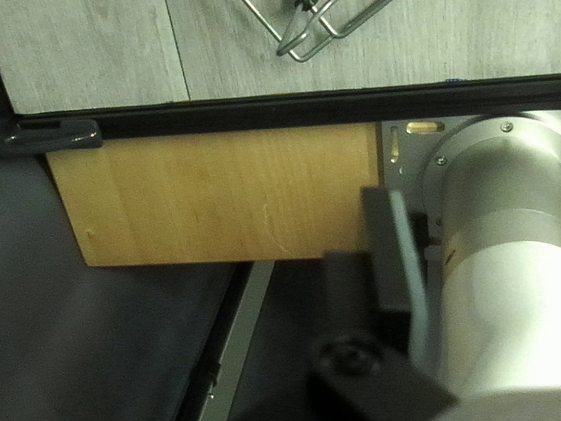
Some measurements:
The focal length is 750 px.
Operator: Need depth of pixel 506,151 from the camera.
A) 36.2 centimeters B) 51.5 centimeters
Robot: B) 51.5 centimeters
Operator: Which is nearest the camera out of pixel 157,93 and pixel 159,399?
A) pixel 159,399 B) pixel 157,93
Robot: B) pixel 157,93
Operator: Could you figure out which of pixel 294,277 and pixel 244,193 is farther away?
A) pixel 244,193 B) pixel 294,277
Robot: B) pixel 294,277
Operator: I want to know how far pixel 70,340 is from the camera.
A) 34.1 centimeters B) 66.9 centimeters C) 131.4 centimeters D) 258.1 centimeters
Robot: B) 66.9 centimeters
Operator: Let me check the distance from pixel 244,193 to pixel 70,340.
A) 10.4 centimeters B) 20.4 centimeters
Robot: B) 20.4 centimeters
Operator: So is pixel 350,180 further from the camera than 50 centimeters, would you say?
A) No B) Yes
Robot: B) Yes
